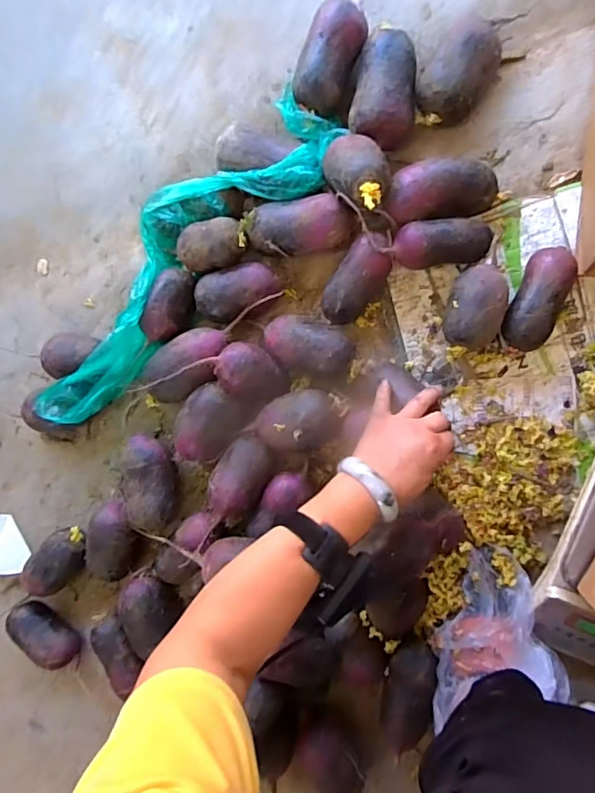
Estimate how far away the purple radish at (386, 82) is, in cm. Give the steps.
Edge pixels: (403, 30), (382, 149)
True size ~ 13.8 cm
Size in the image = sqrt((403 - 382)**2 + (149 - 30)**2) = 121 px
Focal length ~ 510 px
Depth = focal length * true size / size in the image = 510 * 13.8 / 121 = 58.2 cm
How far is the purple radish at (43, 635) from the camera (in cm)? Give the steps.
Edge pixels: (12, 607), (71, 661)
True size ~ 10.5 cm
Size in the image = sqrt((71 - 12)**2 + (661 - 607)**2) = 80 px
Depth = focal length * true size / size in the image = 510 * 10.5 / 80 = 66.9 cm
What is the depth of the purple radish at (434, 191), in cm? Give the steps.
Edge pixels: (384, 202), (498, 188)
True size ~ 13.0 cm
Size in the image = sqrt((498 - 384)**2 + (202 - 188)**2) = 115 px
Depth = focal length * true size / size in the image = 510 * 13.0 / 115 = 57.7 cm
